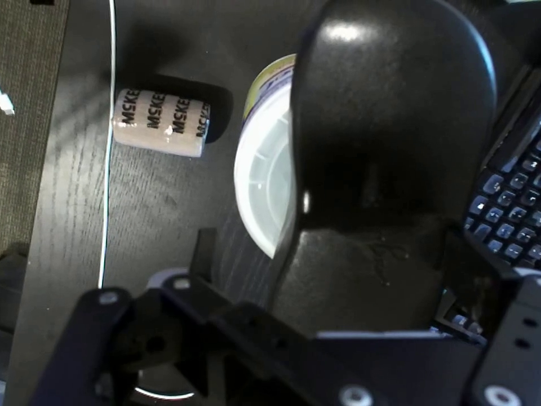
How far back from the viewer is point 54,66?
3.544ft

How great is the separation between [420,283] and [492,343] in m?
0.083

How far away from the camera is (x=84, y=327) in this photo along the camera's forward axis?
0.094 meters

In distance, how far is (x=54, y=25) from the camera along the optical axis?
1044 mm

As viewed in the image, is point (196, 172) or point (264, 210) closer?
point (264, 210)

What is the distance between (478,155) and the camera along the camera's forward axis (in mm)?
149

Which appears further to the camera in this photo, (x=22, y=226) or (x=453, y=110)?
(x=22, y=226)

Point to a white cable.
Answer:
[107,168]

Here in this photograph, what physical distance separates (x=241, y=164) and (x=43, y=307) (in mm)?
406

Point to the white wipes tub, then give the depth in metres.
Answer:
(261, 168), 0.189 metres

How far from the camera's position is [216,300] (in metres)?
0.107

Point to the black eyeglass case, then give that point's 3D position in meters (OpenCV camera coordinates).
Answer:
(388, 111), at (0.040, -0.031, 0.143)

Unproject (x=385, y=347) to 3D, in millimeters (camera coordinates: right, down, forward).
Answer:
(26, 33, 94)

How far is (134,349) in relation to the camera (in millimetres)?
109

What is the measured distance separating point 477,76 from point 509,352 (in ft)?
0.306

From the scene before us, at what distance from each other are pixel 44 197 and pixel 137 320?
378mm

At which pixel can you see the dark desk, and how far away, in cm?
(163, 208), 43.2 cm

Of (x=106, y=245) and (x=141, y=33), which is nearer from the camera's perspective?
(x=141, y=33)

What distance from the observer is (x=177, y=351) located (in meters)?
0.115

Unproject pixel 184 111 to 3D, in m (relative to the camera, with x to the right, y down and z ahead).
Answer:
(-0.074, -0.078, 0.351)

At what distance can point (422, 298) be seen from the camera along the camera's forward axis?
0.561 feet

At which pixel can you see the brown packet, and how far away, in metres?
(163, 122), 0.348 metres
